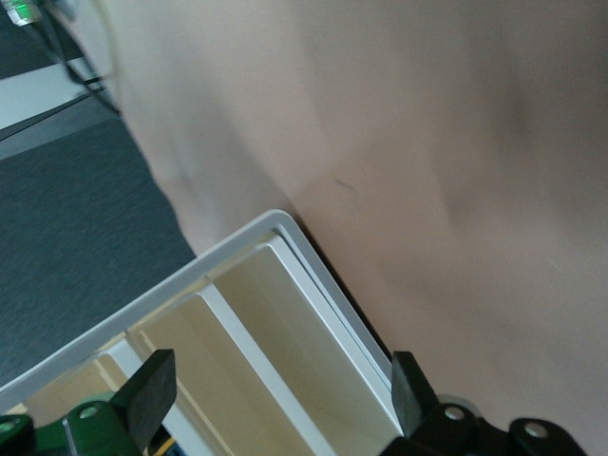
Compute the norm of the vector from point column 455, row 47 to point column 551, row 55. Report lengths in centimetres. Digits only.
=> 3.3
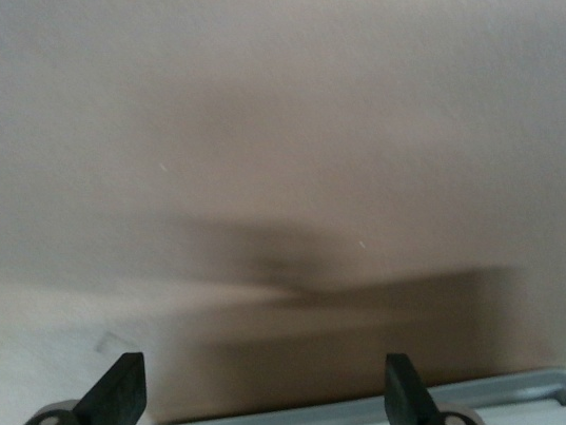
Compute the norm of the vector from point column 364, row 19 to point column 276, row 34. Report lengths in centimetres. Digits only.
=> 3.1
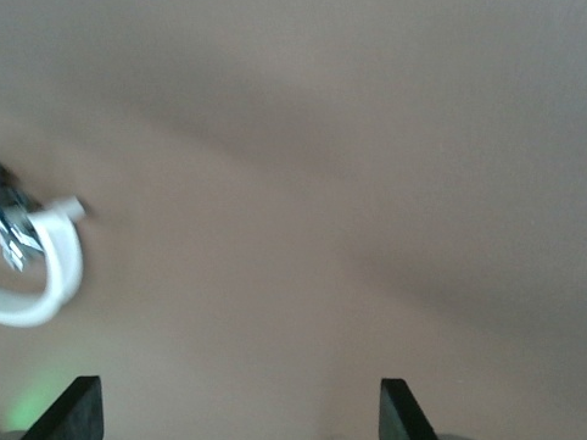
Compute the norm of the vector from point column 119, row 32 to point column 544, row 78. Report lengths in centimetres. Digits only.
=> 21.4
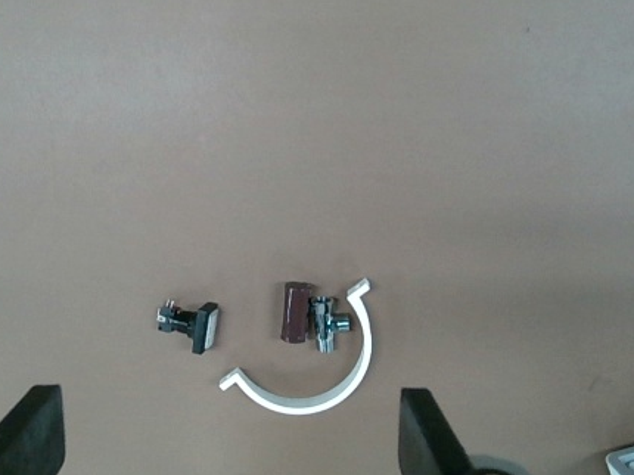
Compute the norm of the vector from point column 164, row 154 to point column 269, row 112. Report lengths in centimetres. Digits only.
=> 12.2
